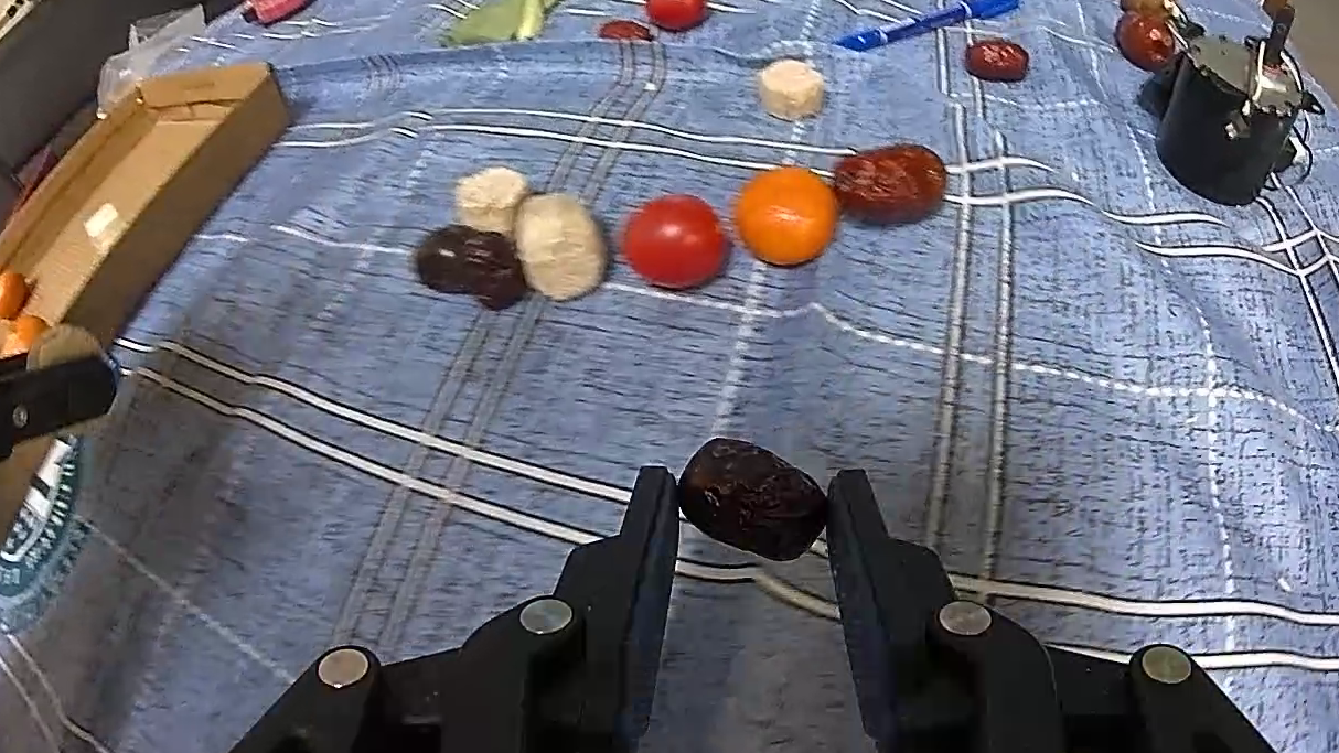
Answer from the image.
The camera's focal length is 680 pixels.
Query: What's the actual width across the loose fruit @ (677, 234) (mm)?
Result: 32mm.
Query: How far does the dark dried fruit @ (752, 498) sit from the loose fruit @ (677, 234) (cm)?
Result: 11.0cm.
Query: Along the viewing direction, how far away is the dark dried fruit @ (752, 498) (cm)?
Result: 11.4cm.
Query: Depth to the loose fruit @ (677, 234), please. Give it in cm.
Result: 20.6cm.
